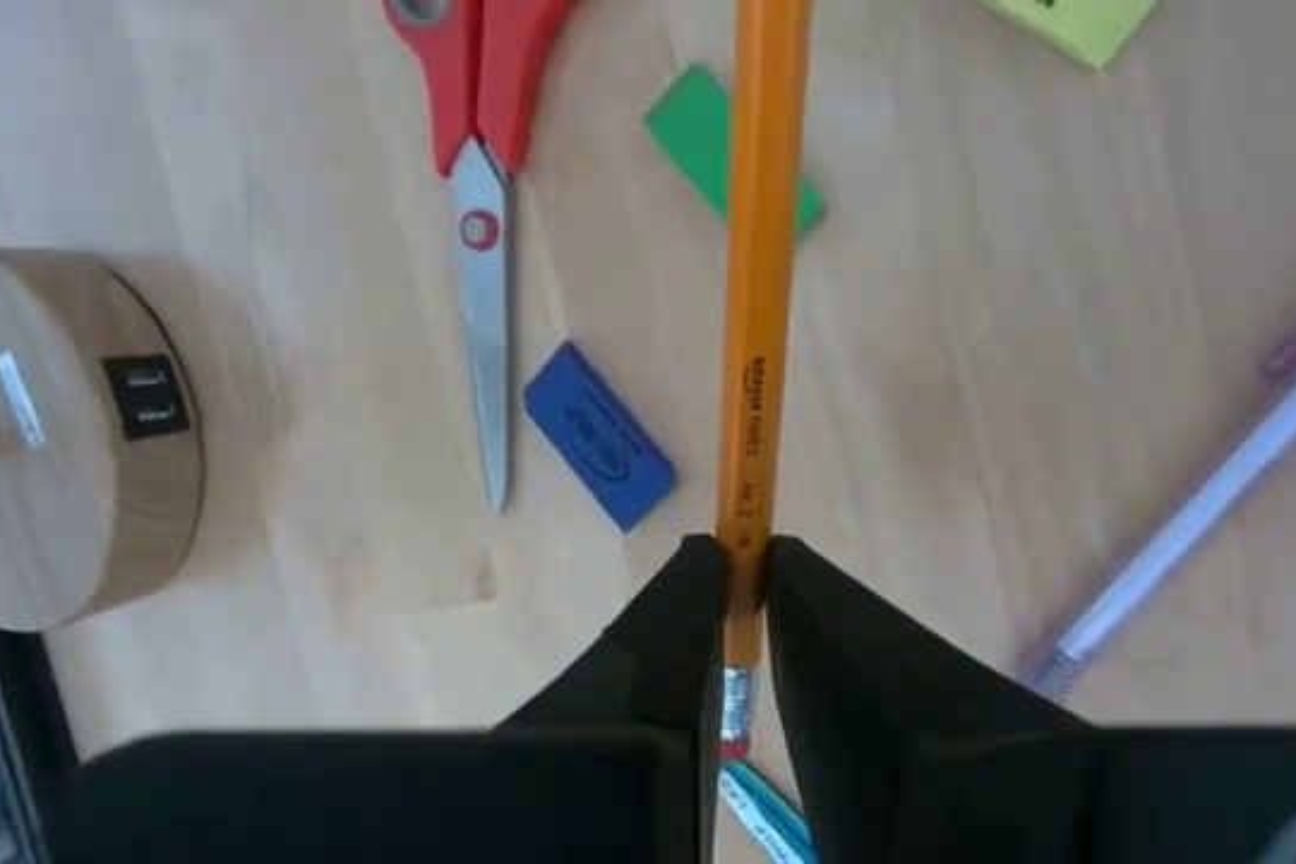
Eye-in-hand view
Operator: Before the grasp: does the blue eraser at pixel 577,409 fit within a 0.9 cm grip aperture? Reply YES or NO.
Robot: NO
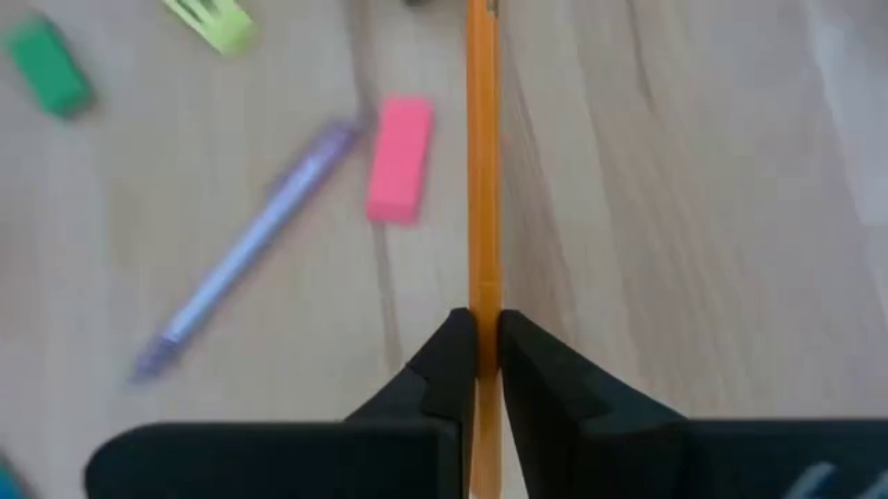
Operator: Before the grasp: does the pink eraser at pixel 405,119 fit within a 3 cm grip aperture? Reply YES or NO.
Robot: YES
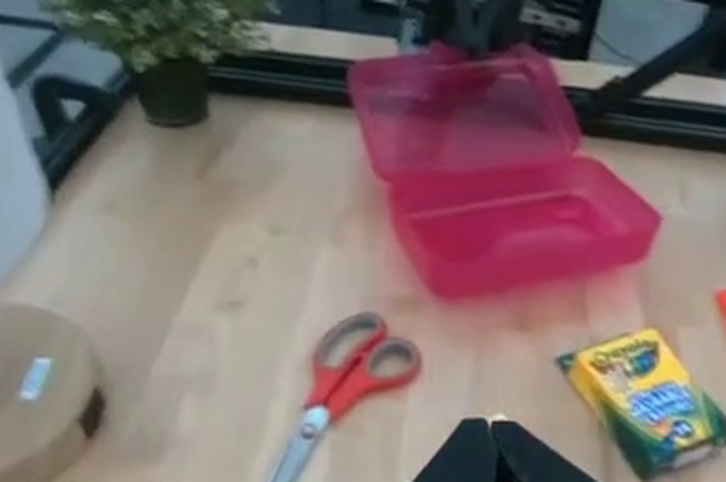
Operator: Before the grasp: does the yellow-green crayon box at pixel 662,415 fit within a 5 cm grip aperture? Reply YES or NO.
Robot: NO
